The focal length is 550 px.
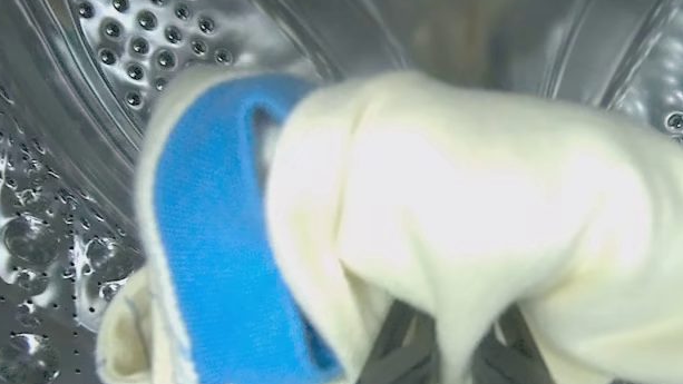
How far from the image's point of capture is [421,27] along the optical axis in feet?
0.87

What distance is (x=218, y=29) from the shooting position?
290 millimetres

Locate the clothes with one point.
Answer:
(521,203)

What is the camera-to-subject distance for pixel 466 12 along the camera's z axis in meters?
0.26

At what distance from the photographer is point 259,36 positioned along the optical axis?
0.931 feet

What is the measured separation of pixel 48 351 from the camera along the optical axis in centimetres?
27.5
